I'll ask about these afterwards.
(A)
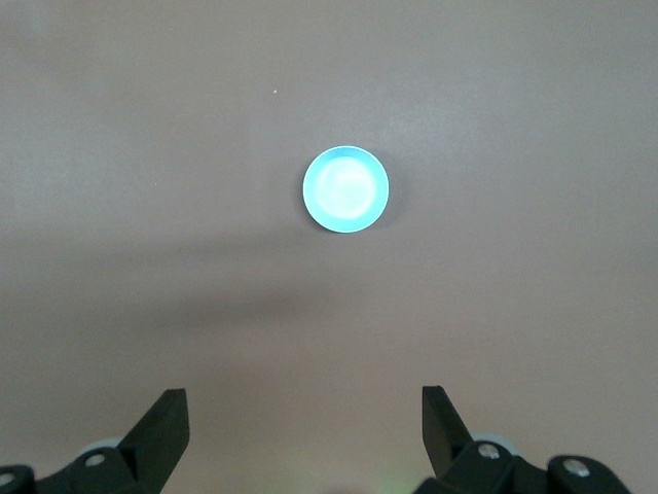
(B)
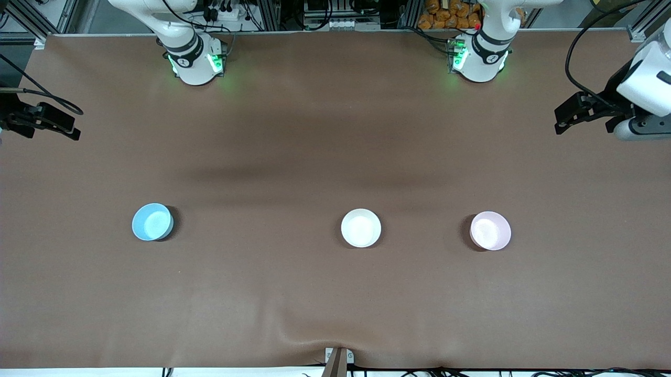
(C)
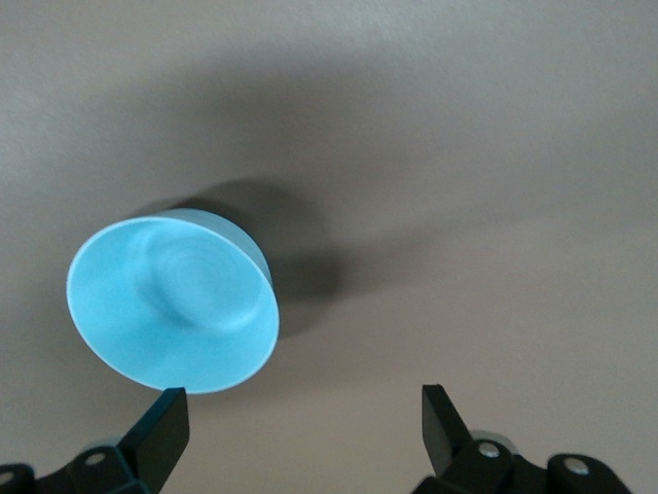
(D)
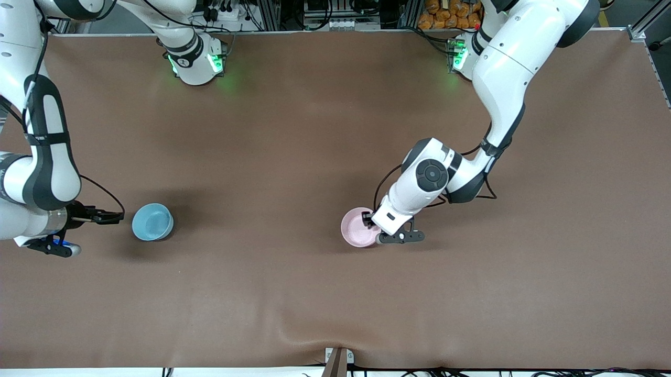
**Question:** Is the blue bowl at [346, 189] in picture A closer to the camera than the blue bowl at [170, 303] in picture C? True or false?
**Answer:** False.

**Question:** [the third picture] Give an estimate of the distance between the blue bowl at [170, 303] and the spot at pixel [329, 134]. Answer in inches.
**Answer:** 6.4

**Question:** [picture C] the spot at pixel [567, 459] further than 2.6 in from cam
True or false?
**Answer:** True.

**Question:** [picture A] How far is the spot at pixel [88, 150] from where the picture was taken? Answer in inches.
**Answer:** 23.4

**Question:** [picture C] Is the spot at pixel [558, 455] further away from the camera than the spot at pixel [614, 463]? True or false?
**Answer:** False.

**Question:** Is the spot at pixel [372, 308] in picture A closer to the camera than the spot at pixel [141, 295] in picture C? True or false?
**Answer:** False.

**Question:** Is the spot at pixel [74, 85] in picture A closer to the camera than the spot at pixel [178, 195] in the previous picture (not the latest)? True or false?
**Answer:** False.

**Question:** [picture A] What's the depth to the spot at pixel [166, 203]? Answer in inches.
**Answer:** 23.9

